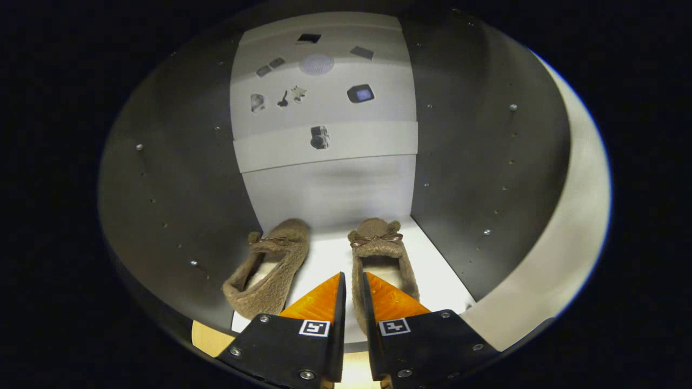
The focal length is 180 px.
> what is distance of point (321, 71) to the camera
Use m. Number only.
0.237
> What's the as-the-crow-flies distance from point (230, 152) to the pale back panel at (330, 189) in m? Number only.
0.211
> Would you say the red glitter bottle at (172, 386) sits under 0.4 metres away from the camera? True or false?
red glitter bottle not found
> Is it point (233, 261) or the white shelf floor at (324, 259) that's farther from the camera?
white shelf floor at (324, 259)
> What's the camera depth reading for point (435, 299) in m? Number only.
0.194
